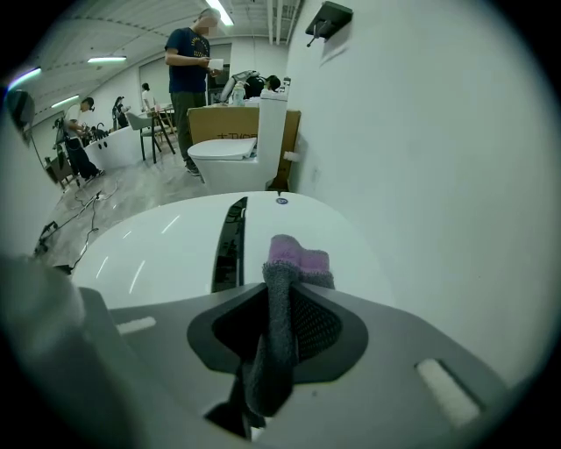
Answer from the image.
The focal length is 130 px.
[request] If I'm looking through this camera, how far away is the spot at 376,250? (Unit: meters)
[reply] 0.208
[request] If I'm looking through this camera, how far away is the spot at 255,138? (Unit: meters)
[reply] 0.865
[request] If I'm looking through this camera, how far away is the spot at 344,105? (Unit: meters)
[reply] 0.292
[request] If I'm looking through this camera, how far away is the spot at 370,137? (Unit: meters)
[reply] 0.219
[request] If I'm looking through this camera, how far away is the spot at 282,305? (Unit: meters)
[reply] 0.093
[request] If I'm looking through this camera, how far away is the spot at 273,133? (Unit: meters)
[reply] 0.586
